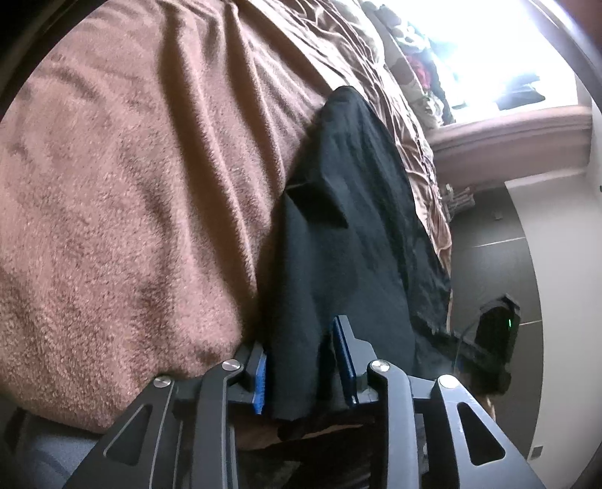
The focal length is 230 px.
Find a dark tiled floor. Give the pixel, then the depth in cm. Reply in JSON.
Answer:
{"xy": [489, 271], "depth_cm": 133.8}

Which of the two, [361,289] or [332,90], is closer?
[361,289]

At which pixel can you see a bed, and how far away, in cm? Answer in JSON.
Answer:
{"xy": [124, 211], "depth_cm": 6.6}

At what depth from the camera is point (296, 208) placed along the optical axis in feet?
0.452

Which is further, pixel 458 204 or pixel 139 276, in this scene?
pixel 458 204

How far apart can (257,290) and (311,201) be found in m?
0.068

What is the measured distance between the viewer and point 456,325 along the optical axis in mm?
1362

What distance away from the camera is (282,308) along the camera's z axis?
10.5 centimetres

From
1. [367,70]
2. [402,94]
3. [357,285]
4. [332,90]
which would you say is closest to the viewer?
[357,285]

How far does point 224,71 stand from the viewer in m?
0.116

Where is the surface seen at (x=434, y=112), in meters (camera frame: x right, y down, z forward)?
(0.970, -1.092, 1.232)

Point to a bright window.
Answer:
[500,49]

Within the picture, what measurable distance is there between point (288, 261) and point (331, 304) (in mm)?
38

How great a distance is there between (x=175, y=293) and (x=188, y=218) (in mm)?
33

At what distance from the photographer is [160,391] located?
0.059m

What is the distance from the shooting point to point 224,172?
0.097 metres

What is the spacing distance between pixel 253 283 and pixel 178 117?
93 mm

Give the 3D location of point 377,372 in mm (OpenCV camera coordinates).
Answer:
(27, 40, 73)

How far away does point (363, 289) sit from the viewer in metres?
0.164

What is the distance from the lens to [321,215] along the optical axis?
0.145 metres
